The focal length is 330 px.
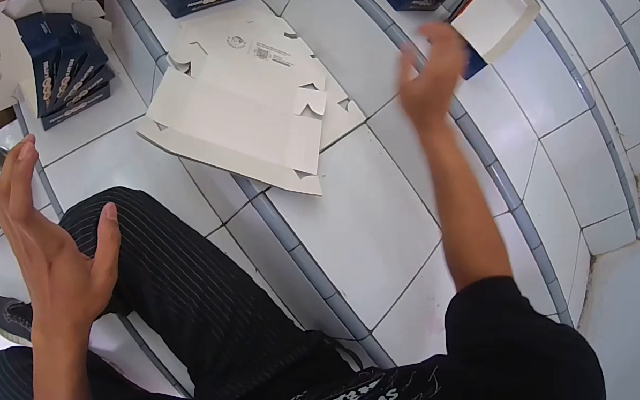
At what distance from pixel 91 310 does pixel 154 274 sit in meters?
0.166

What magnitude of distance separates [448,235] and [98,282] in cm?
39.6

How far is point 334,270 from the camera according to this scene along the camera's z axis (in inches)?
21.26

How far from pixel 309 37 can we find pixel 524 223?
0.580 metres

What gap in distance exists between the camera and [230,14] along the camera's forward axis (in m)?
0.570

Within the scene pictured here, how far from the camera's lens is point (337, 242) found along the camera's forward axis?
56.0cm

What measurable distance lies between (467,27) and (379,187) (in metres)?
0.354

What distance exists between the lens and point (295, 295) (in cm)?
64.3

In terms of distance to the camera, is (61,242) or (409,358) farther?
(409,358)

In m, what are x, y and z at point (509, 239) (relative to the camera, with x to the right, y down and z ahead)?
(0.370, 0.085, 0.559)

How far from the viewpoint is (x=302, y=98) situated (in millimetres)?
576

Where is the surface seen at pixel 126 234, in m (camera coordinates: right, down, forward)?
(-0.244, 0.050, 0.365)

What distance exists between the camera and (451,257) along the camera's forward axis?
0.412m

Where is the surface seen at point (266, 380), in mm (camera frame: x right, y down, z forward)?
(-67, 256, 409)

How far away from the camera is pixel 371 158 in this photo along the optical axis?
640 millimetres

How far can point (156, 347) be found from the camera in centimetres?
50.4

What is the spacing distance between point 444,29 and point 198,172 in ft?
1.665

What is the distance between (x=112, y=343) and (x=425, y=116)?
77.8 centimetres

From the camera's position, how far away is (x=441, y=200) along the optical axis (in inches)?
16.41
